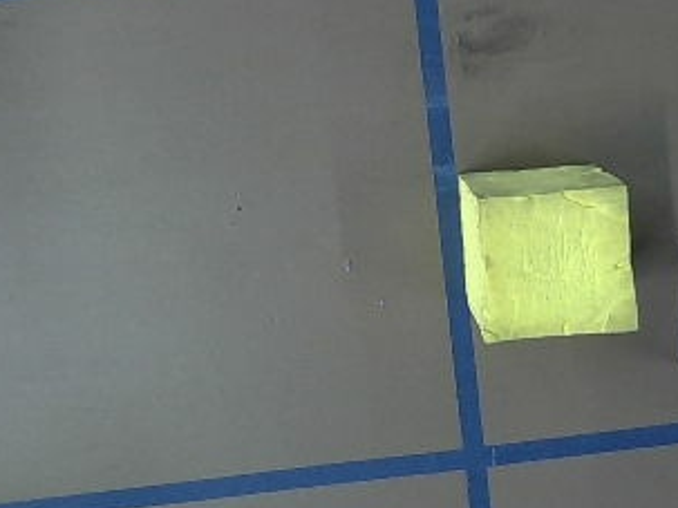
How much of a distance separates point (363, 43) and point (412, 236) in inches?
3.47

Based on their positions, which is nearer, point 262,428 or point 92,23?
point 92,23

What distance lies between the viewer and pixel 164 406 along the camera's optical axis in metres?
0.48

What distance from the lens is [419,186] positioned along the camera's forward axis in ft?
1.49

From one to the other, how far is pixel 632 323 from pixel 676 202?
0.255 ft

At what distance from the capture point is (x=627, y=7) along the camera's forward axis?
43.3cm

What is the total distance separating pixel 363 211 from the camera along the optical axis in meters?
0.46

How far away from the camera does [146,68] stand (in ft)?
1.46

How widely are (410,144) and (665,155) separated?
11.2cm

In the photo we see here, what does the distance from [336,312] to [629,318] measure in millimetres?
132

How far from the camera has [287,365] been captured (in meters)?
0.48

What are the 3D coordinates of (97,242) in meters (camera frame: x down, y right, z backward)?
(-0.005, -0.107, -0.466)

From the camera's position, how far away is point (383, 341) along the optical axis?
18.64 inches

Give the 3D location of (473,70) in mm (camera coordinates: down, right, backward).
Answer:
(-79, 58, -442)

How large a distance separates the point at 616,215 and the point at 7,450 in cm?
29.5

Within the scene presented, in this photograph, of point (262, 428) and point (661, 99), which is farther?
point (262, 428)

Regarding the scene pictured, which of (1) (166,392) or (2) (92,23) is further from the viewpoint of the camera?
(1) (166,392)

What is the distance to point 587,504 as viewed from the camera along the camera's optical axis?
491 mm

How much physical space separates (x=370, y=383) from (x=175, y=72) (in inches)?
6.49

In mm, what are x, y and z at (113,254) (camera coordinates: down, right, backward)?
(0, -101, -467)

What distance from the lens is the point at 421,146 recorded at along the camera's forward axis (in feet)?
1.48
